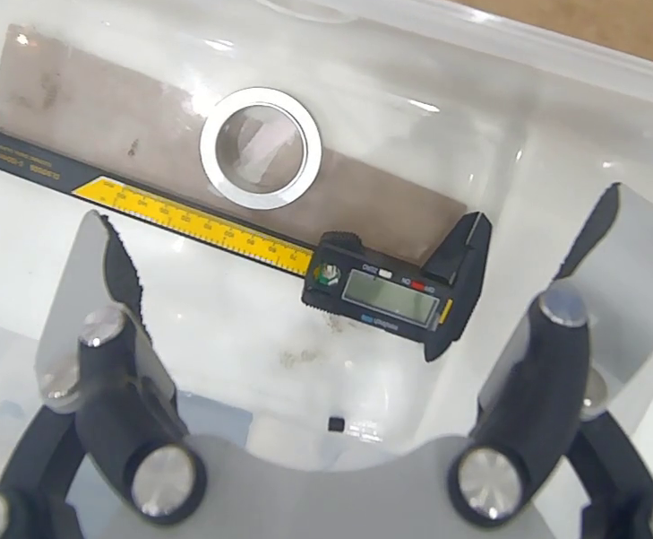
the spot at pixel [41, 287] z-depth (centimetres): 21.3
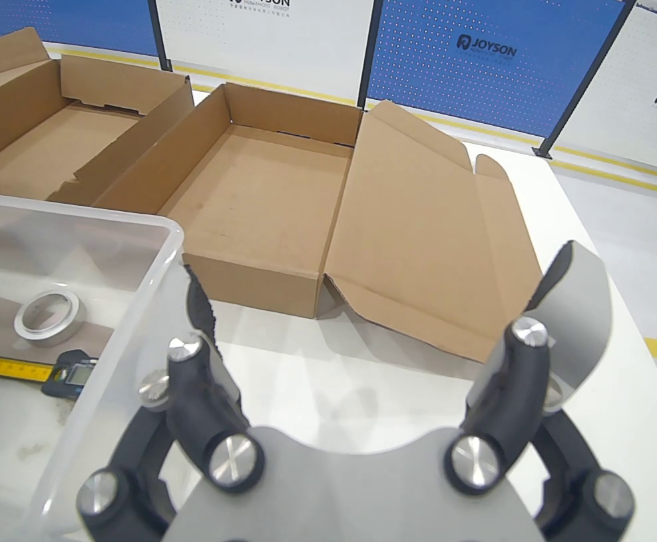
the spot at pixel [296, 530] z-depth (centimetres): 5.5
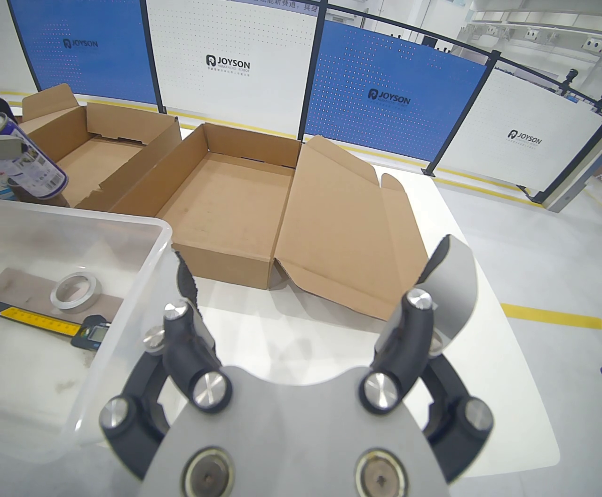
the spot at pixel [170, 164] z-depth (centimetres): 37.7
